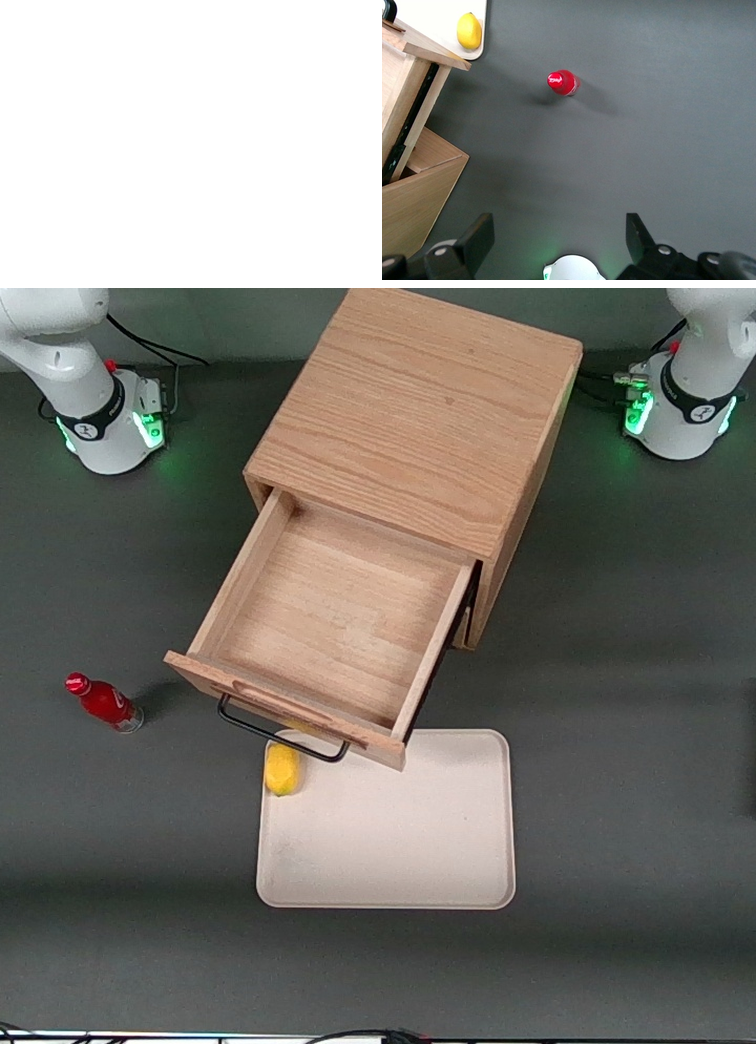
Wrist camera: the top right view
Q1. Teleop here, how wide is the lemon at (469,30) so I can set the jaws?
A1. 2 inches

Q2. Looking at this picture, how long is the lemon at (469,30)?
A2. 3 inches

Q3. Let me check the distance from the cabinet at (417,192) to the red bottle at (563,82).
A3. 16 inches

